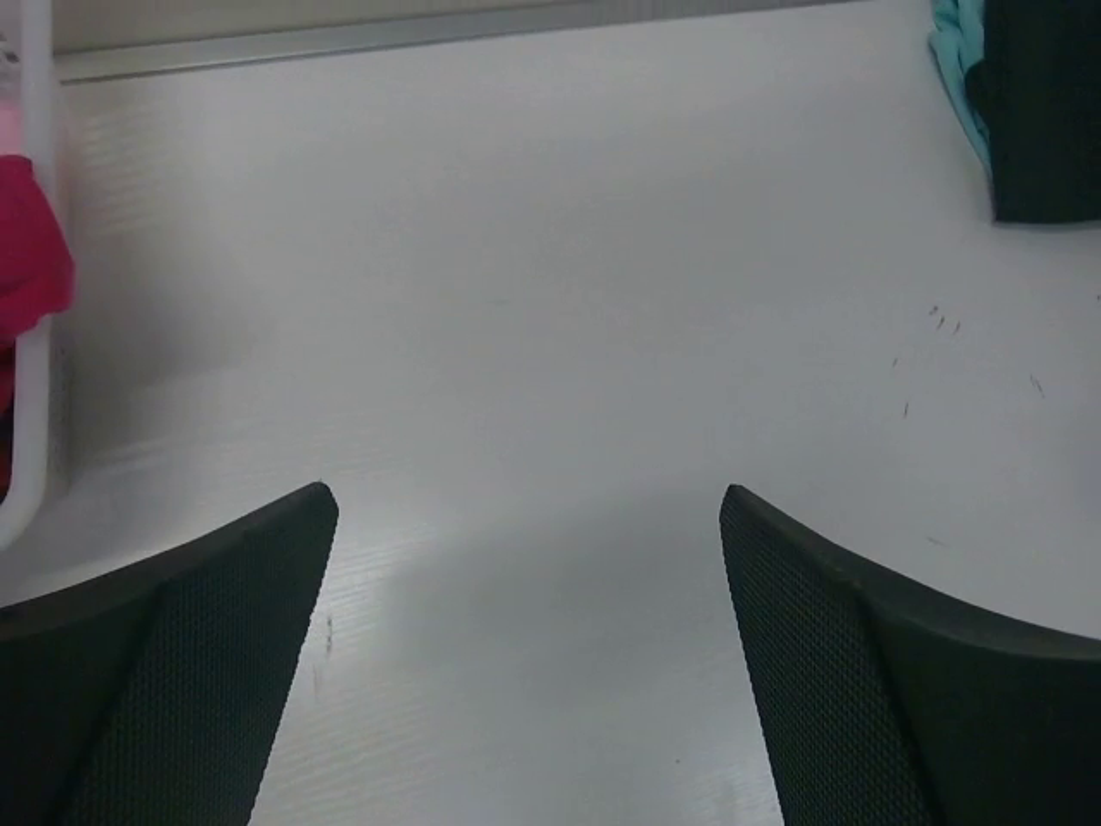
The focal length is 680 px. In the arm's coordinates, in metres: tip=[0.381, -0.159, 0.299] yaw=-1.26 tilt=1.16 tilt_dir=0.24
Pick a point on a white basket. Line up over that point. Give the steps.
White basket: pixel (47, 468)
Spot straight below the gripper: (465, 567)
Error right in the image ≈ -0.195 m
Error up in the image ≈ 0.033 m
Image right, in the arm's axes = (cos(yaw), sin(yaw)) = (cos(-1.26), sin(-1.26)) = (0.306, -0.952)
Image up, in the arm's axes = (-sin(yaw), cos(yaw)) = (0.952, 0.306)
Move = error right × image right + error up × image up = -0.195 × (0.306, -0.952) + 0.033 × (0.952, 0.306) = (-0.028, 0.196) m
Goal = tip + move = (0.381, -0.159) + (-0.028, 0.196) = (0.353, 0.037) m
Length of the move = √((-0.028)² + 0.196²) = 0.198 m
Lined up already (within 0.02 m)? 0.198 ≥ 0.02, so no
